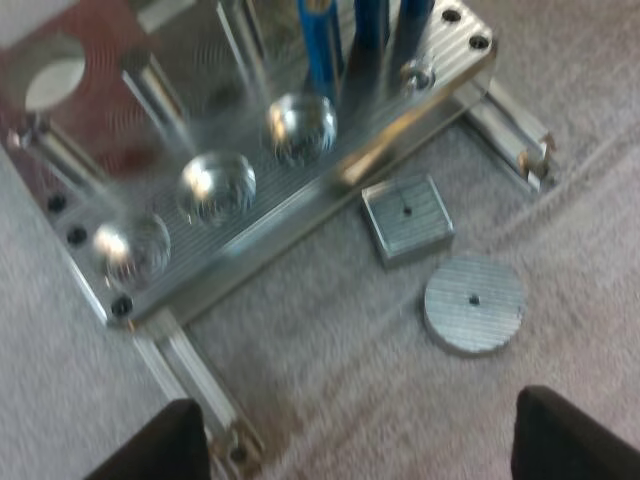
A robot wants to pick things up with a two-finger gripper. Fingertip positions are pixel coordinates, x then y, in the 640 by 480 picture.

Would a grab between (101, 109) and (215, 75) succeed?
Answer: Yes

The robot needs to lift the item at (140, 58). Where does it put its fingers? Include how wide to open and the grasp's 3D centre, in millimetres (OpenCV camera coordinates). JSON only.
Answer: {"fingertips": [[125, 117], [190, 76]], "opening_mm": 39, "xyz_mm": [-89, -79, 312]}

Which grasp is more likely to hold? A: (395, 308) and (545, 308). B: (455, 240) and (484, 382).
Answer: A

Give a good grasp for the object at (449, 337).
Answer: [[407, 284], [533, 342]]

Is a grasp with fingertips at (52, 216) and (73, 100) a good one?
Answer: Yes

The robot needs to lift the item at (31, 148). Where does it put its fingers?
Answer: [[36, 187], [94, 129]]

